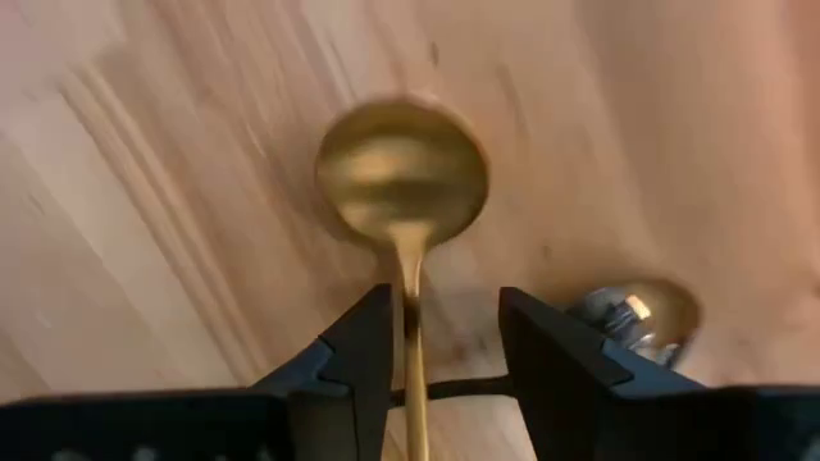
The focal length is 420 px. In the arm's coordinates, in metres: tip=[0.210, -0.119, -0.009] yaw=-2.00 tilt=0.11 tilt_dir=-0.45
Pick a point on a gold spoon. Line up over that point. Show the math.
Gold spoon: pixel (400, 164)
Where the gripper would land: (456, 291)
Error right in the image ≈ -0.015 m
Error up in the image ≈ 0.035 m
Image right, in the arm's axes = (cos(yaw), sin(yaw)) = (cos(-2.00), sin(-2.00)) = (-0.416, -0.909)
Image up, in the arm's axes = (-sin(yaw), cos(yaw)) = (0.909, -0.416)
Move = error right × image right + error up × image up = -0.015 × (-0.416, -0.909) + 0.035 × (0.909, -0.416) = (0.038, -0.001) m
New position = tip + move = (0.210, -0.119) + (0.038, -0.001) = (0.248, -0.120) m
Length of the move = √(0.038² + (-0.001)²) = 0.038 m
Lined up before moving (within 0.02 m)? 0.038 ≥ 0.02, so no
